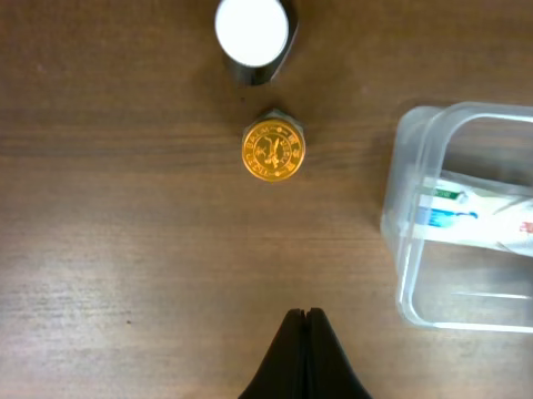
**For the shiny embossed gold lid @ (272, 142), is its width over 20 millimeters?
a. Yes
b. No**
a.

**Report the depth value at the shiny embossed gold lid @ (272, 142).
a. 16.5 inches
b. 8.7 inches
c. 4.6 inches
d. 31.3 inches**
b.

